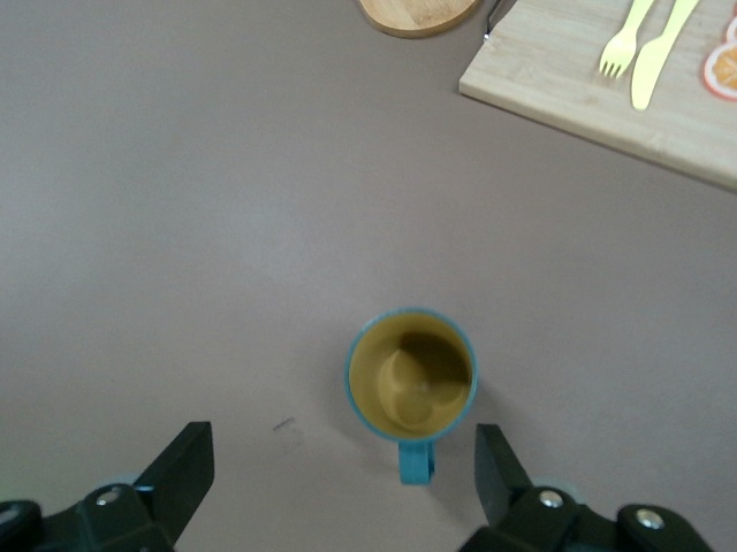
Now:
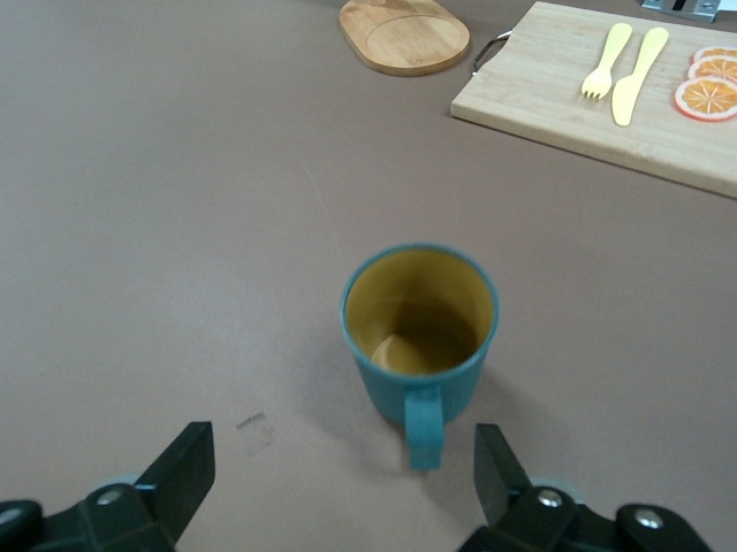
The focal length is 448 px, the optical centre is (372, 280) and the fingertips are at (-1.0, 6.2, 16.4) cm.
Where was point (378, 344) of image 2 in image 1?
[384, 363]
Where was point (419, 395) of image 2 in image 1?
[409, 449]
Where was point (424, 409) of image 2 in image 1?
[413, 459]
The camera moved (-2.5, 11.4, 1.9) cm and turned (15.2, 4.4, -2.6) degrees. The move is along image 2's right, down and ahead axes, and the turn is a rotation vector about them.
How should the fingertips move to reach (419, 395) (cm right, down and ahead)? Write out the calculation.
In image 1: (409, 449)
Lens distortion: small
With the camera's turn undone = (409, 449) rotated by (-15.2, -4.4, 2.6) degrees = (366, 604)
Shift in y = 604 − 395 = 209 px
Pixels from centre = 604 − 280 = 324 px
Depth = (focal length × move down − pixels from centre × move ahead) ÷ shift = (448 × 11.4 − 324 × 1.9) ÷ 209 = (5107.2 − 615.6) ÷ 209 = 4491.6 ÷ 209 = 21.5 cm
Right of the camera = (x − centre x) × depth ÷ focal length = (419 − 372) × 21.5 ÷ 448 = 2.3 cm
Down from the camera = (y − centre y) × depth ÷ focal length = (395 − 280) × 21.5 ÷ 448 = 5.5 cm
Offset = (right, down, depth) − fingertips = (2.3, 5.5, 21.5) − (-1.0, 6.2, 16.4) = (3.3, -0.7, 5.1) cm
Would the fingertips close on that exact spot? no
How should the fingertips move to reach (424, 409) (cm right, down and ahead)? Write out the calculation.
In image 1: (413, 459)
Lens distortion: small
With the camera's turn undone = (413, 459) rotated by (-15.2, -4.4, 2.6) degrees = (370, 618)
Shift in y = 618 − 409 = 209 px
Pixels from centre = 618 − 280 = 338 px
Depth = (focal length × move down − pixels from centre × move ahead) ÷ shift = (448 × 11.4 − 338 × 1.9) ÷ 209 = (5107.2 − 642.2) ÷ 209 = 4465 ÷ 209 = 21.4 cm
Right of the camera = (x − centre x) × depth ÷ focal length = (424 − 372) × 21.4 ÷ 448 = 2.5 cm
Down from the camera = (y − centre y) × depth ÷ focal length = (409 − 280) × 21.4 ÷ 448 = 6.2 cm
Offset = (right, down, depth) − fingertips = (2.5, 6.2, 21.4) − (-1.0, 6.2, 16.4) = (3.5, 0.0, 5.0) cm
Would the fingertips close on that exact spot? no
